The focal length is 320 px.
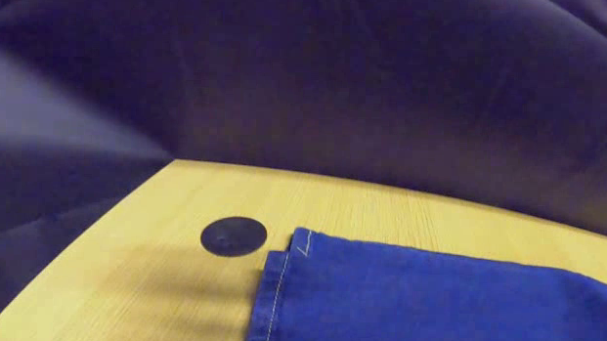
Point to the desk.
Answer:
[115, 294]

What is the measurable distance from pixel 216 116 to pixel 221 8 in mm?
121

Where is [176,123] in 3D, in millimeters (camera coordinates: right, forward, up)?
(-123, 293, 58)

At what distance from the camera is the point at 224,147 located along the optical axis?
313 mm

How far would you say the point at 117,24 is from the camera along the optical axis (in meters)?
0.22

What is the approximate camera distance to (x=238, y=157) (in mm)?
320

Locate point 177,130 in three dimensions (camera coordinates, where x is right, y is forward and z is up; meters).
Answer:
(-0.125, 0.299, 0.051)

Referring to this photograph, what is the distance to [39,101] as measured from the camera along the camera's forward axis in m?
0.23

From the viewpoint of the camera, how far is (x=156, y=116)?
0.29 metres

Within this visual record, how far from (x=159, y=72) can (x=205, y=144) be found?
97mm

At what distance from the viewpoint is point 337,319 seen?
170mm

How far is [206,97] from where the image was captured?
0.28 meters

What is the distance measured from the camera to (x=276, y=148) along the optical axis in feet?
1.02
